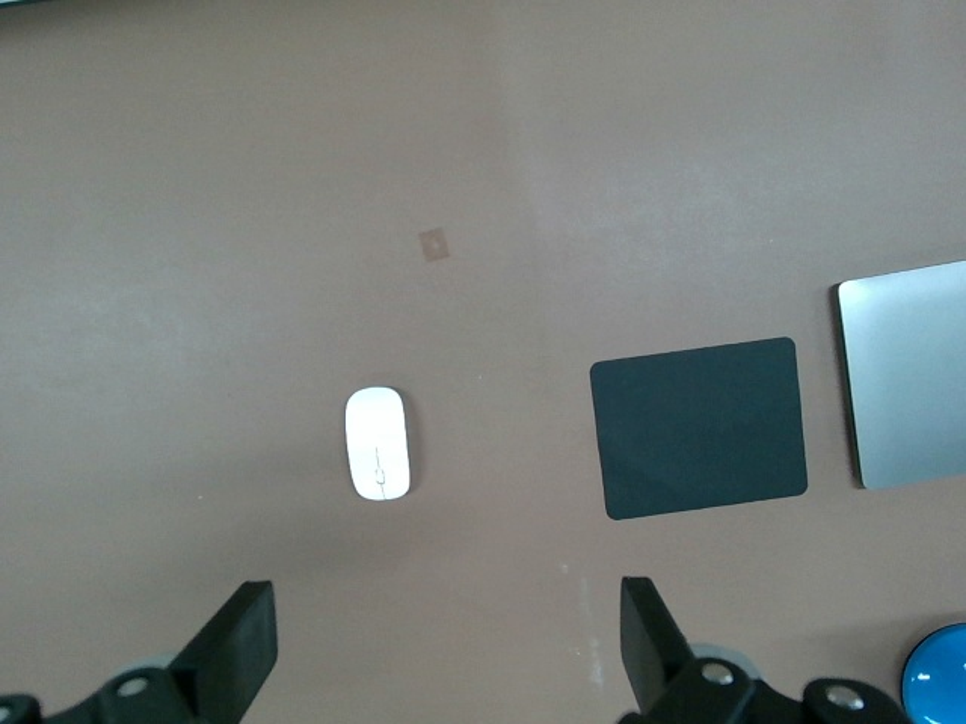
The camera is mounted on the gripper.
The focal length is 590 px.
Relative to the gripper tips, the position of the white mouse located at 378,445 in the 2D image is higher.
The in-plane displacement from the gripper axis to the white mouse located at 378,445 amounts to 9.8 cm to the left and 5.0 cm down.
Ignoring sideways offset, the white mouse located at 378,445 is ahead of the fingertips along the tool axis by 40.8 cm.
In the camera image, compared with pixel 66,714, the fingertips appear higher.
